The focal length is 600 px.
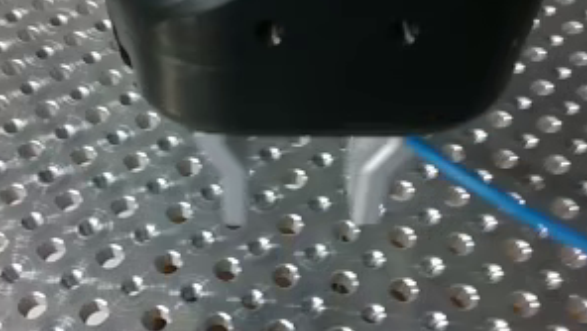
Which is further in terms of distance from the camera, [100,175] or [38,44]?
[38,44]

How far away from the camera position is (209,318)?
19.4cm

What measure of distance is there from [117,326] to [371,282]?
0.281 feet

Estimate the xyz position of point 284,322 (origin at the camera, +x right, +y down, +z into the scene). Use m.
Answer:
(-0.003, 0.051, 0.196)

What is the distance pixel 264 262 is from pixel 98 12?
14.2cm

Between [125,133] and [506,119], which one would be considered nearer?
[125,133]

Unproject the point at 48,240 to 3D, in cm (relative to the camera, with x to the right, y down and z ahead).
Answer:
(-8.5, 2.6, 20.5)

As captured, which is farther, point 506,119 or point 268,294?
point 506,119

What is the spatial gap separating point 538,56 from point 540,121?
0.129 feet

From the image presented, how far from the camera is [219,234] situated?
8.33 inches

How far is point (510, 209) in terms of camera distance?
0.226 metres

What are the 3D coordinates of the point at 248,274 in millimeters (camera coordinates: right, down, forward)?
(-15, 37, 204)

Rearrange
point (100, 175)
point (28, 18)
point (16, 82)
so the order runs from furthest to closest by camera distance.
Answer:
point (28, 18) → point (16, 82) → point (100, 175)

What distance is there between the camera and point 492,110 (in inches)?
10.03

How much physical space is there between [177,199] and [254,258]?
37 millimetres

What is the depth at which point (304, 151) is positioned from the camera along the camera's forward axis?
9.25 inches

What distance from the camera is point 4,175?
0.713 ft

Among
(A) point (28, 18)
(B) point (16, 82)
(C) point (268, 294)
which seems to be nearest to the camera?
(C) point (268, 294)

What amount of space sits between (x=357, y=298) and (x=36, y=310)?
0.106 m

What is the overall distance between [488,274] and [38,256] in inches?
6.10

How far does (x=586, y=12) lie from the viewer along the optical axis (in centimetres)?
29.4

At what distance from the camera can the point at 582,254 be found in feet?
0.721

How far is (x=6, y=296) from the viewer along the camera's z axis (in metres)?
0.192
